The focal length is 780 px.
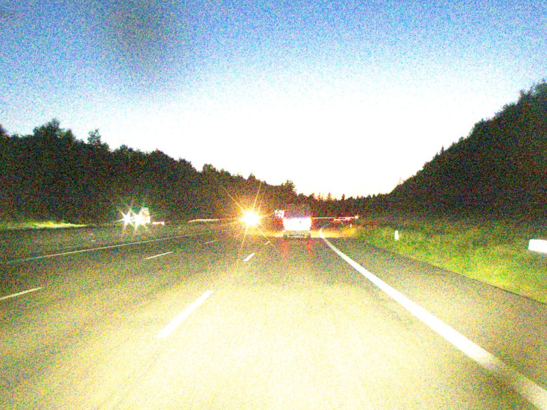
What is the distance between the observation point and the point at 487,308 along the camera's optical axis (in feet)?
45.4

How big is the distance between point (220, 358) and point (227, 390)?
5.31 feet

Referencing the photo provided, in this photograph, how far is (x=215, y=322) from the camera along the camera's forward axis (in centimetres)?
1170

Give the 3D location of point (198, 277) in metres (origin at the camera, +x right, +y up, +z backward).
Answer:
(-1.97, -1.81, -20.69)

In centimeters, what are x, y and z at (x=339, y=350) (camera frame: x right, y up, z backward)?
(80, -168, -939)

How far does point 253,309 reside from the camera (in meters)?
13.6

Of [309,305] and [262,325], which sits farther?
[309,305]

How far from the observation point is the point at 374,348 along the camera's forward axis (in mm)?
9407

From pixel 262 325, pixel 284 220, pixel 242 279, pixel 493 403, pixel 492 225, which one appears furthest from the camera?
pixel 284 220

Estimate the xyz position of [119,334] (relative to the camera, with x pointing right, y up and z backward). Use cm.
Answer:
(-206, -165, -1049)

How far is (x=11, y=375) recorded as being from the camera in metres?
7.72

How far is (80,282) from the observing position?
1838cm

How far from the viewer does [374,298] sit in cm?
1545

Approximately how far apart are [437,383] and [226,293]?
9.00 meters

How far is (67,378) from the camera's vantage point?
7586 mm

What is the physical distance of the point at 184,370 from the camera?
8016 mm

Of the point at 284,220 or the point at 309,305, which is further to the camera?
the point at 284,220

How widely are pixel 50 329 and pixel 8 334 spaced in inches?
24.2

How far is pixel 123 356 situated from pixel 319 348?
7.57ft

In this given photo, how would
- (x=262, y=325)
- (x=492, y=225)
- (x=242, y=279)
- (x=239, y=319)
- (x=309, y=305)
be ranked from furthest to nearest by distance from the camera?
(x=492, y=225)
(x=242, y=279)
(x=309, y=305)
(x=239, y=319)
(x=262, y=325)

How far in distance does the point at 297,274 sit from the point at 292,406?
612 inches

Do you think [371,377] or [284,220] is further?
[284,220]

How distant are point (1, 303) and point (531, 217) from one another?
82.0 feet
